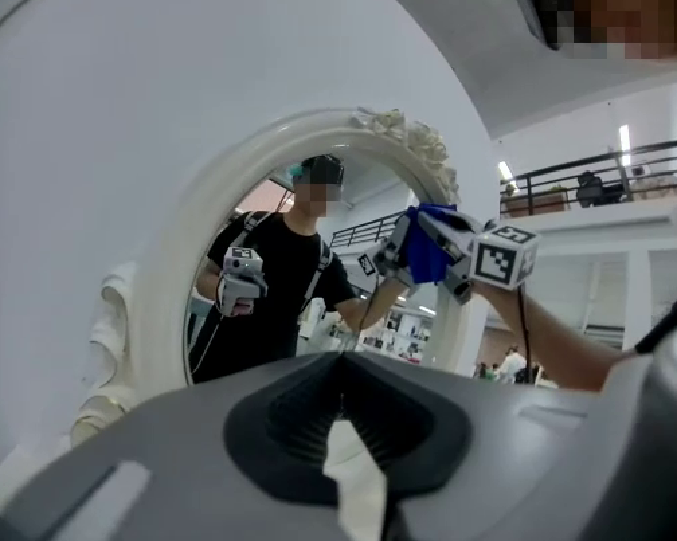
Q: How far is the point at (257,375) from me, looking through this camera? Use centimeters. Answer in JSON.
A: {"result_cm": 8.1}
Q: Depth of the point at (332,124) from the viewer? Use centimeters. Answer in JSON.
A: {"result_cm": 24.0}
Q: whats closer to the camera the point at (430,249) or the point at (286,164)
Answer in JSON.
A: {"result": "point at (286,164)"}
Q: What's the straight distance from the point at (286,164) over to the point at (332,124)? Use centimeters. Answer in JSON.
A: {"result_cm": 8.9}
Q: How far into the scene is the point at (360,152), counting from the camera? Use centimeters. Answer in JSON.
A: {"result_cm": 31.3}
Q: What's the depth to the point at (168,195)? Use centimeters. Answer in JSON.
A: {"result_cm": 16.6}
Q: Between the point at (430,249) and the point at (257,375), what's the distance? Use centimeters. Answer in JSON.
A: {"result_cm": 36.9}
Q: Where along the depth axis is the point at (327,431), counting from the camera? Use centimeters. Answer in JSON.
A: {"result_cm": 9.9}
